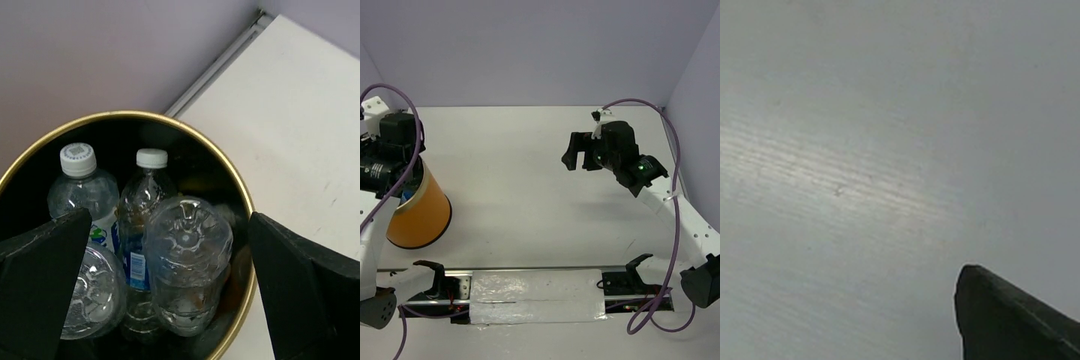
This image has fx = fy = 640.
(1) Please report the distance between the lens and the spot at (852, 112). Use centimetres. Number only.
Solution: 39.1
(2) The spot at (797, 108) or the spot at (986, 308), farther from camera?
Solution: spot at (797, 108)
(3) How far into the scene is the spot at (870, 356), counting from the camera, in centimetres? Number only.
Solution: 37.3
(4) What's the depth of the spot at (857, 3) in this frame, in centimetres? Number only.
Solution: 39.8
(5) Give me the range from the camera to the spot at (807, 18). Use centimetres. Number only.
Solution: 40.3
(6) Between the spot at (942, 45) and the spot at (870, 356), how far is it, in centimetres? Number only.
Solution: 18.6
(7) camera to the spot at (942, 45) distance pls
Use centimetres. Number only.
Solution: 38.5
